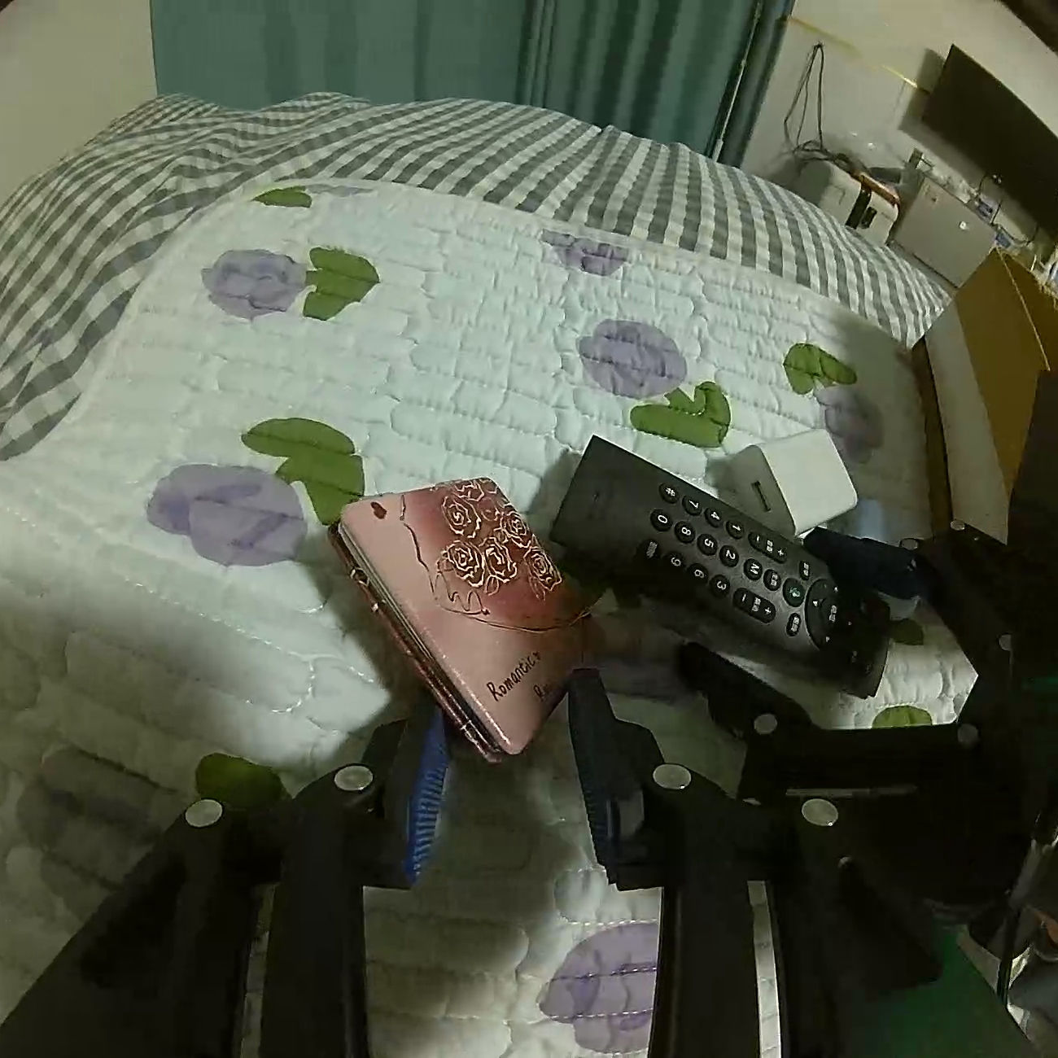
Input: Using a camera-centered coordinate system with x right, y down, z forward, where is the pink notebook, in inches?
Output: [-0.4, 0.4, 4.4]
